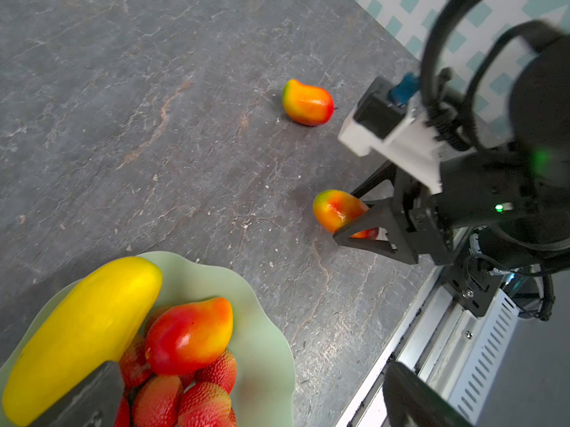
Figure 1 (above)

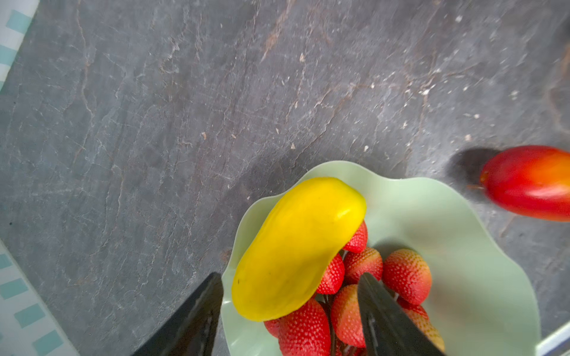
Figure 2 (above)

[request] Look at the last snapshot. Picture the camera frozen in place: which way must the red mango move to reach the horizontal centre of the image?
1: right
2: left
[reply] 2
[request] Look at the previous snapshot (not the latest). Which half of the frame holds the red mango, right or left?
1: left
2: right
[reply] 1
